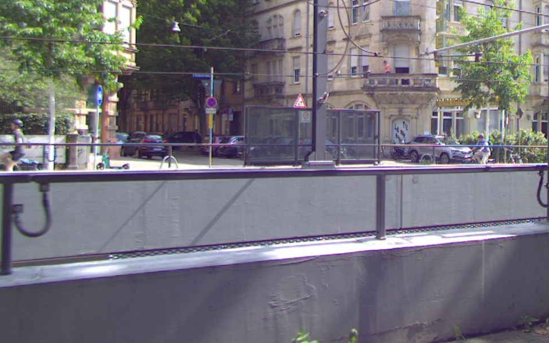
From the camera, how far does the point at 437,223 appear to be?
512 inches

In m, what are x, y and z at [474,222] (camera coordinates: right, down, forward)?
(4.95, 1.24, 13.43)

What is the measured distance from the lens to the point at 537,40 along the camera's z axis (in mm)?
36418

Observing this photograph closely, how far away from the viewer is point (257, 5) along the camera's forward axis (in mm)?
47680

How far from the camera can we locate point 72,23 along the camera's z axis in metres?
18.2

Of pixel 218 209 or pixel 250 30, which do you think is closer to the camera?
pixel 218 209

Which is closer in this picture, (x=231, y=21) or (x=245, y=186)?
(x=245, y=186)

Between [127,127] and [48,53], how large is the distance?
5945 cm

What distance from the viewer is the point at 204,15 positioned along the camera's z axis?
4439cm

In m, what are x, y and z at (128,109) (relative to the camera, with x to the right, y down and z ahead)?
(-18.04, -7.71, 75.91)

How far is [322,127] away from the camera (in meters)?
12.0

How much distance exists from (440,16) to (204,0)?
17.6m

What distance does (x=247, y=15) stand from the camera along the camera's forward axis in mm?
49393

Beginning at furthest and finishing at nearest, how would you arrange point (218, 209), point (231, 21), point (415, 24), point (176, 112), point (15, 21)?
point (176, 112)
point (231, 21)
point (415, 24)
point (15, 21)
point (218, 209)

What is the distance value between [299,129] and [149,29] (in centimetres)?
3663

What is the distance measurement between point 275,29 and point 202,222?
36610mm

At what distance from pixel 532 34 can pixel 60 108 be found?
30267 mm

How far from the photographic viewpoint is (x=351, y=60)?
37.7m

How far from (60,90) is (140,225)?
15.8 metres

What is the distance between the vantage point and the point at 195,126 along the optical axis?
58982 mm

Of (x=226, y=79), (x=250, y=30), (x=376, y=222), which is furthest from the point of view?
(x=226, y=79)

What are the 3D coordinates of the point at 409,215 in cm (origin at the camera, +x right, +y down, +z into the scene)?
(311, 101, 1274)

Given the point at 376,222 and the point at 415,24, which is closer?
the point at 376,222
